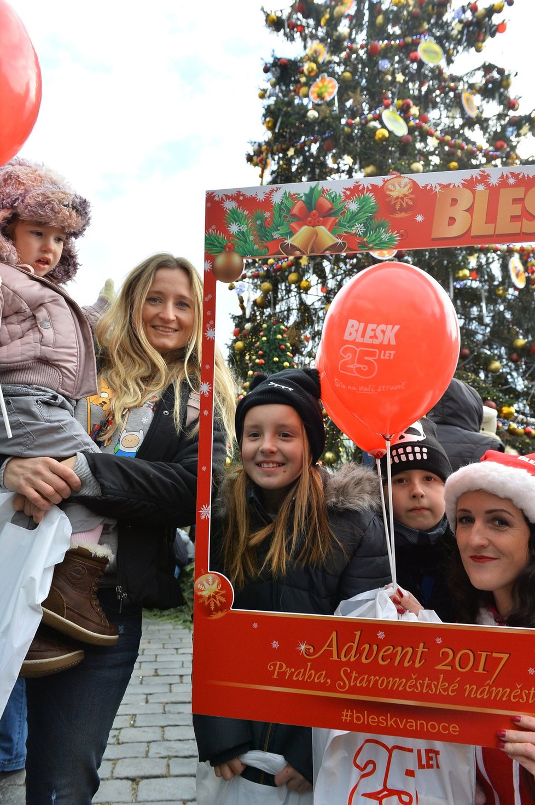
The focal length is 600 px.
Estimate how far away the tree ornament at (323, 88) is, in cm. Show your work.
Edges: (309, 89), (337, 89)
True size ≈ 26.8 cm
Size in pixels = 337 − 309 = 28 px
Depth = focal length × true size / size in pixels = 600 × 26.8 / 28 = 574.3 cm
